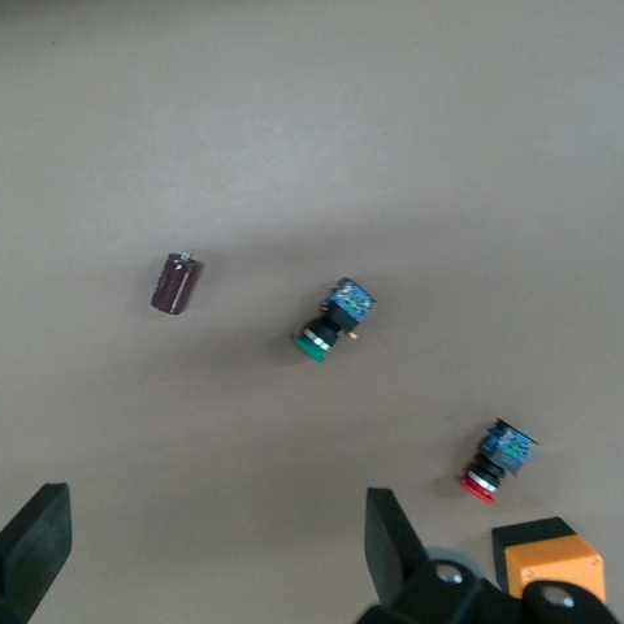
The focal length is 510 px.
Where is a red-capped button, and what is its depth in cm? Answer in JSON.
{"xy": [497, 458], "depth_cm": 49.1}
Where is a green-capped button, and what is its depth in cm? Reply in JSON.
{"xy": [333, 324], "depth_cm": 46.9}
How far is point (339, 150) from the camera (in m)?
0.458
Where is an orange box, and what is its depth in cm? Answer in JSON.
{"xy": [547, 563], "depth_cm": 47.6}
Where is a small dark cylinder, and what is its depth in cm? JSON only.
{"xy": [177, 284], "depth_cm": 45.9}
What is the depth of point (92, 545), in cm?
53.8
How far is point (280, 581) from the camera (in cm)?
54.8
